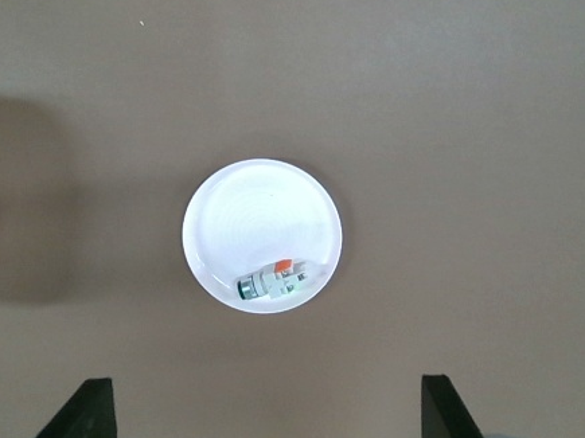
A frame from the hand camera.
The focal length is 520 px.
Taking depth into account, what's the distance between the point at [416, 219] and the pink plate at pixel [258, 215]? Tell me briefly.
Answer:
approx 18.4 cm
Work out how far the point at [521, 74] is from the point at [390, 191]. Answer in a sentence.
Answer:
I'd say 19.4 cm.
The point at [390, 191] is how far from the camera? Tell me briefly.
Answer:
Depth: 60.3 cm.
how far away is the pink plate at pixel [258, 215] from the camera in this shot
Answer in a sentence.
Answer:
The pink plate at pixel [258, 215] sits about 61.3 cm away.
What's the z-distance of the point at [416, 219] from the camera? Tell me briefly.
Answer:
60.9 cm from the camera.
